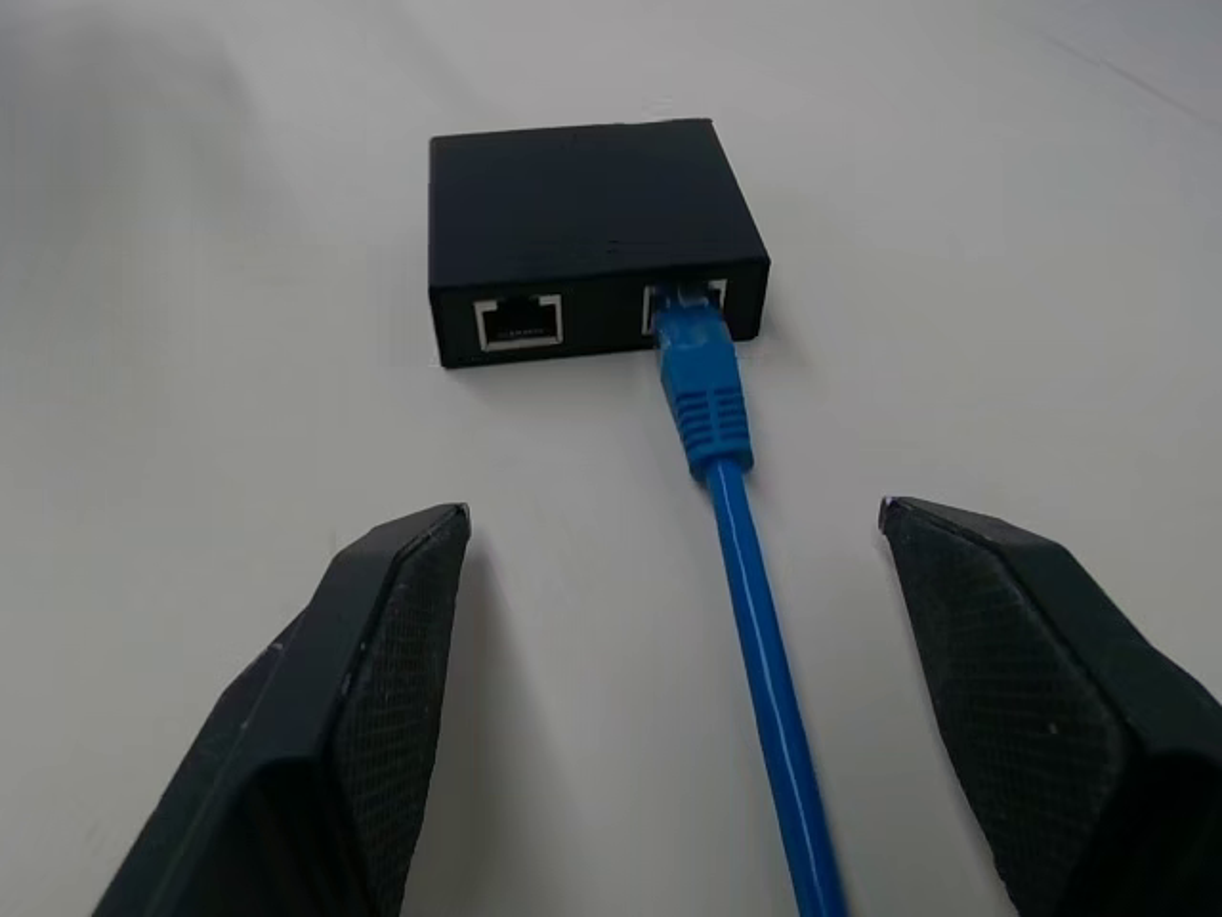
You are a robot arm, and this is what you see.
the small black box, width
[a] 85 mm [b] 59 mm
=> b
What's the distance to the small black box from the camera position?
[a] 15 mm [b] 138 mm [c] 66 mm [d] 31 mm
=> b
